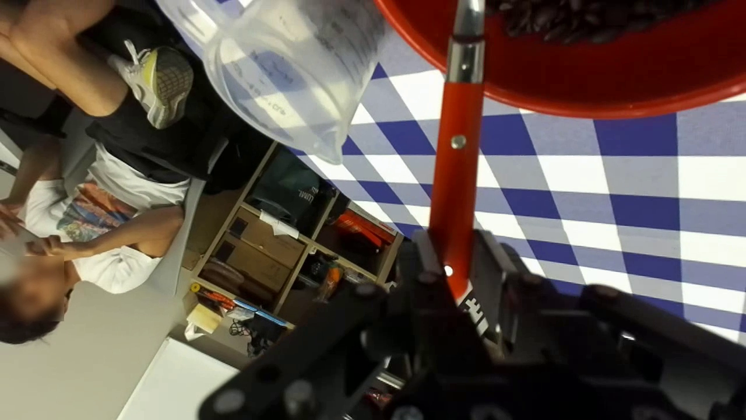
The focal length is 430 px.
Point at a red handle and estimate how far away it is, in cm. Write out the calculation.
Location: (454, 182)
Edge pixels: (433, 188), (475, 191)
Apparent size = √((475 - 433)² + (191 - 188)²) = 42 px
True size ≈ 1.5 cm
Distance from the camera = focal length × true size / apparent size = 430 × 1.5 / 42 = 15.4 cm
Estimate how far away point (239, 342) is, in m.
2.16
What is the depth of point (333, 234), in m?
2.04
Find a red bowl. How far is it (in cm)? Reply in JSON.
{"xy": [669, 69], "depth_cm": 17.5}
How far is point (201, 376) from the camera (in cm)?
206.5
